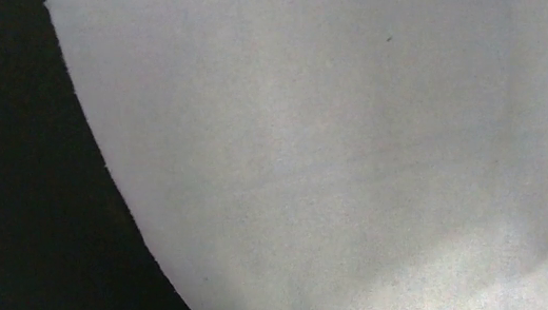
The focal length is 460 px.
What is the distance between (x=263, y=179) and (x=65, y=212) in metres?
0.035

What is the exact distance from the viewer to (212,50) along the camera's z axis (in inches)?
3.21

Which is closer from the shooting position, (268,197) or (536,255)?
(268,197)

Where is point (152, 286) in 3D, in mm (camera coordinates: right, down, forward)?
(-23, 25, 89)

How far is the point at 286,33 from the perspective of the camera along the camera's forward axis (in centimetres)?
8.4

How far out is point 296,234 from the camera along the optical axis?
9.5 centimetres

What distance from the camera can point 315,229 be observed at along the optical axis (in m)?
0.095

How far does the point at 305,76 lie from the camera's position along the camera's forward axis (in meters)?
0.087

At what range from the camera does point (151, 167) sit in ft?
0.275

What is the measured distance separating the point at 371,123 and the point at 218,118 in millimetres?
31

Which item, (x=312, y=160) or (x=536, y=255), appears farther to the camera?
(x=536, y=255)

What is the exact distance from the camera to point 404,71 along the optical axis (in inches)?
3.61

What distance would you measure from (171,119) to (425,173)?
0.055 metres

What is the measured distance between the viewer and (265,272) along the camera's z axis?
0.095 meters

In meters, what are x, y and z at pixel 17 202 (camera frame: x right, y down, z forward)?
(-0.043, 0.008, 0.080)

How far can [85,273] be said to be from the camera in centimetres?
8.6

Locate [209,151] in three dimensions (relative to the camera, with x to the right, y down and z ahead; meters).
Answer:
(-0.012, -0.001, 0.086)

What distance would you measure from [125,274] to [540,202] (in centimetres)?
9.9

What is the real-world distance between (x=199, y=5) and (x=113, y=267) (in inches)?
1.95

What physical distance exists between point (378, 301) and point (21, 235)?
0.244 feet
